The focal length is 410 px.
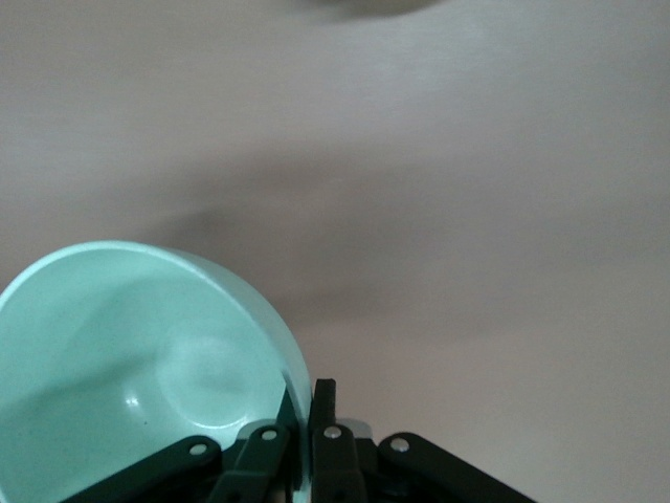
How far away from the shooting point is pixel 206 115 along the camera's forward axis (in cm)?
26.3

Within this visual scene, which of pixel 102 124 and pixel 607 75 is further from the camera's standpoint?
pixel 102 124

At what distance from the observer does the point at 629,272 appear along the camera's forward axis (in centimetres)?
28.4

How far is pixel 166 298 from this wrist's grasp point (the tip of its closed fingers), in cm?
8.9

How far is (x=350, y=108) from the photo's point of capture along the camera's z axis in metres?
0.257

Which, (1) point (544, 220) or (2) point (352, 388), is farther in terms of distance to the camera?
(2) point (352, 388)

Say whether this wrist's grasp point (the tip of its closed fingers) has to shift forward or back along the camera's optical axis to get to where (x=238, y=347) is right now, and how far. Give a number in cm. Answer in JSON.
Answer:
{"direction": "forward", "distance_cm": 4.3}

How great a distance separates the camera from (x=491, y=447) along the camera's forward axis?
337 mm

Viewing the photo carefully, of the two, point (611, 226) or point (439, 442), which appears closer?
point (611, 226)

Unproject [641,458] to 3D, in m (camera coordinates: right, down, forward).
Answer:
(0.252, 0.171, 0.334)

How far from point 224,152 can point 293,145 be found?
0.047 m

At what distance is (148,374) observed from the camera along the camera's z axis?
20.5cm

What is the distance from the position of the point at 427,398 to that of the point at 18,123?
356 mm

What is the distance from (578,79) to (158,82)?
10.33 inches

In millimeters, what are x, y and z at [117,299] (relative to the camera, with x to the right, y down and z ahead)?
(-102, 21, 186)

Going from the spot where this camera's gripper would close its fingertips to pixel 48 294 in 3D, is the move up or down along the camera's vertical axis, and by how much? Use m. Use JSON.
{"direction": "up", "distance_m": 0.043}

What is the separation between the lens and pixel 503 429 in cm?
33.1

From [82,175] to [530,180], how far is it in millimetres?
305

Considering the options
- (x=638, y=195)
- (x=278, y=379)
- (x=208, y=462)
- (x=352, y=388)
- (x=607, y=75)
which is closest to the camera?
(x=208, y=462)

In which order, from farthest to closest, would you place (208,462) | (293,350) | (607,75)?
1. (607,75)
2. (293,350)
3. (208,462)

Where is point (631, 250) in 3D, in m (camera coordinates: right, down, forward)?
(0.205, -0.002, 0.279)

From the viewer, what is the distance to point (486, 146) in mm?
261

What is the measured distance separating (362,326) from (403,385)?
0.062 m

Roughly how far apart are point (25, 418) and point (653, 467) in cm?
44.1

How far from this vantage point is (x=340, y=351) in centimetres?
31.2

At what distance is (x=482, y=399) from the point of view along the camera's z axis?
0.322 meters

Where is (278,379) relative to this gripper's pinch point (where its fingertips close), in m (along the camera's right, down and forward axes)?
(-0.018, 0.003, 0.037)
